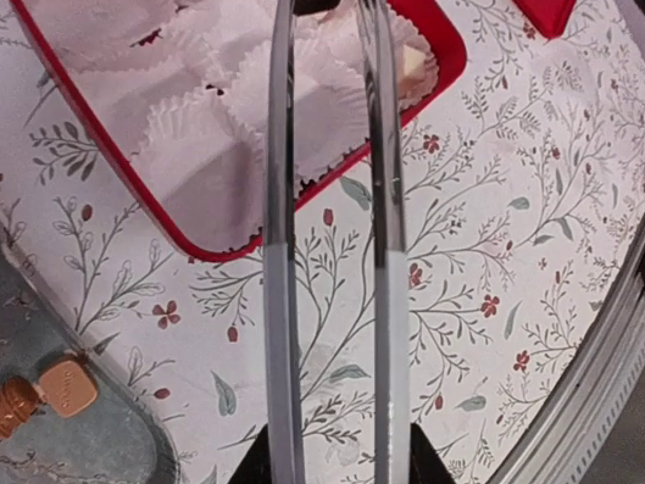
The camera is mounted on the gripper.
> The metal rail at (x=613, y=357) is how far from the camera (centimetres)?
35.3 centimetres
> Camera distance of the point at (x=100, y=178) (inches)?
7.3 inches
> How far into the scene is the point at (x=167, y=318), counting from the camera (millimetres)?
198 millimetres
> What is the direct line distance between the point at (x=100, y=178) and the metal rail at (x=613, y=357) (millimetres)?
475 millimetres
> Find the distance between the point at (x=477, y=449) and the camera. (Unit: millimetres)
275 millimetres
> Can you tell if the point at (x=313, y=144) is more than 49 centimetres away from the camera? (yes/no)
No
